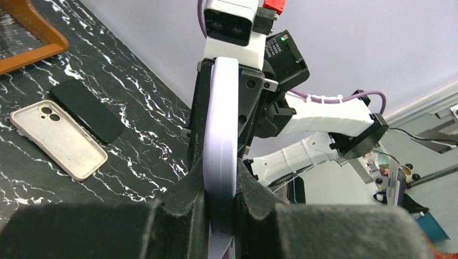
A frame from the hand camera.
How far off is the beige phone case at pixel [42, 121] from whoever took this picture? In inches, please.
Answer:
15.6 inches
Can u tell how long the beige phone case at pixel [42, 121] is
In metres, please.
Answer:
0.153 metres
